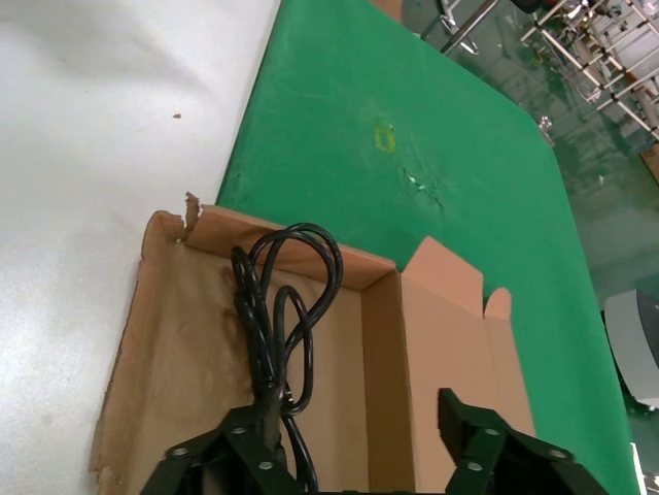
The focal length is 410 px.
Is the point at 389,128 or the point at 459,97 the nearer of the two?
the point at 389,128

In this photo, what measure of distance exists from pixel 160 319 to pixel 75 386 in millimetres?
63

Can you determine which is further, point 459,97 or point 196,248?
point 459,97

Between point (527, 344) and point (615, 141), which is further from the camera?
point (615, 141)

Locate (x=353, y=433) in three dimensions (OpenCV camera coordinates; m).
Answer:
(0.018, 0.149, 0.327)

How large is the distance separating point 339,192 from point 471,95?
42.4 cm

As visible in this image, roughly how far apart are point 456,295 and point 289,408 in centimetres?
24.0

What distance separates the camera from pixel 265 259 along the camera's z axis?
31.6 cm

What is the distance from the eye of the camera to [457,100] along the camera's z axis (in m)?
0.680

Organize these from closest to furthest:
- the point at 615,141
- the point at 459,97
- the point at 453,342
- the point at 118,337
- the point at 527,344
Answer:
1. the point at 118,337
2. the point at 453,342
3. the point at 527,344
4. the point at 459,97
5. the point at 615,141

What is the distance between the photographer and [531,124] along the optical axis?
80.4cm

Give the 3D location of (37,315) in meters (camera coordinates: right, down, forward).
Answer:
(-0.189, 0.042, 0.256)

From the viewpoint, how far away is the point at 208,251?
319 millimetres

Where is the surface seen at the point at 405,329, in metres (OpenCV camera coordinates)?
(0.061, 0.066, 0.336)

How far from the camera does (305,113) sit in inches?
18.19

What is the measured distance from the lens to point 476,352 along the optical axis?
0.435 metres

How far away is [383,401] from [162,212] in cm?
22.4

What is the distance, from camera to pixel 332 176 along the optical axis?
442 mm

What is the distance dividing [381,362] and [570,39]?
465.4 centimetres

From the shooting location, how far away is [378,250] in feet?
1.419

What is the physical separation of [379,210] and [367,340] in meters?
0.159

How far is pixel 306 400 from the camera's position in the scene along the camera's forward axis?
0.264 meters

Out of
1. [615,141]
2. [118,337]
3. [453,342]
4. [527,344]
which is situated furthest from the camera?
[615,141]
